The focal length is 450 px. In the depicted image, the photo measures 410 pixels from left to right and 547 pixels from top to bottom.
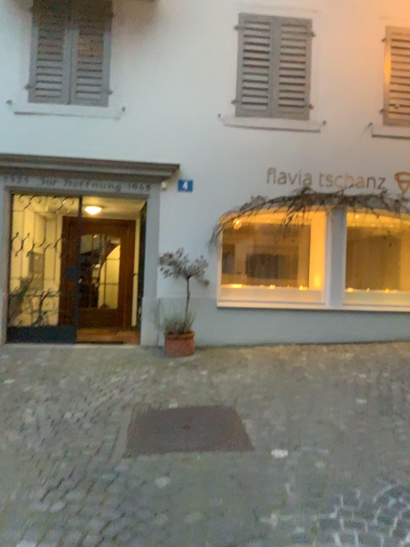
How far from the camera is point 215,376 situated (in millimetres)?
4723

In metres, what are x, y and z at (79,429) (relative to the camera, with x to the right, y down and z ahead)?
(-0.93, 1.20, 3.34)

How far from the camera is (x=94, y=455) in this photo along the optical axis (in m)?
2.92

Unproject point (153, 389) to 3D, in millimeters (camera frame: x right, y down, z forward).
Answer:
(-483, 1162, 4320)

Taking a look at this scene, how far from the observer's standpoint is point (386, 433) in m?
3.25

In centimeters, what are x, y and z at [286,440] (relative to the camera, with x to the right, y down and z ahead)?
(57, 120, 313)

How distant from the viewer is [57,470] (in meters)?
2.73

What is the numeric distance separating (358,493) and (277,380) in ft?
6.94

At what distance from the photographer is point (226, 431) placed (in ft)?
10.8

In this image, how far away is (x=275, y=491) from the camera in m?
2.46

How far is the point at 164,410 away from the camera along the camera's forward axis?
12.3ft

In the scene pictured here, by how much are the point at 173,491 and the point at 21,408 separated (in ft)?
6.21

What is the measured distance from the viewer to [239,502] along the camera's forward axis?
2359mm

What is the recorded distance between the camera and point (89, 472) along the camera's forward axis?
8.84 ft
